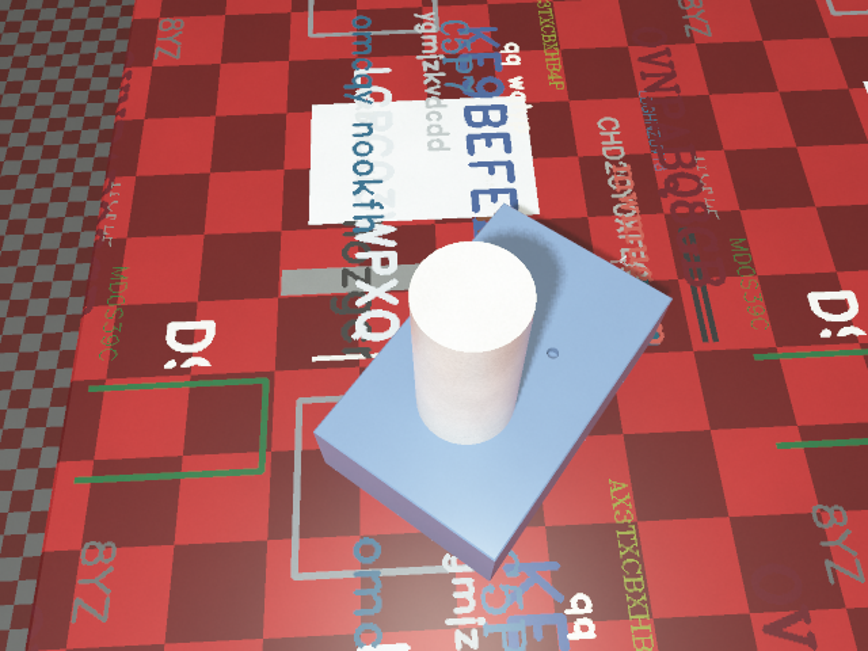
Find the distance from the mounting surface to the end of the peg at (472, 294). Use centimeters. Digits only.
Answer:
7
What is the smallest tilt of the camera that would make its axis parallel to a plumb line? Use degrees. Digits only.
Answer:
28
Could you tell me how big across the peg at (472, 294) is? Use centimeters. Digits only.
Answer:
3
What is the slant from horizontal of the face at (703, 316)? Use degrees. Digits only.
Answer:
0
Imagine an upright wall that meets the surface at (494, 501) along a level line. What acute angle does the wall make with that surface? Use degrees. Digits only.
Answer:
90
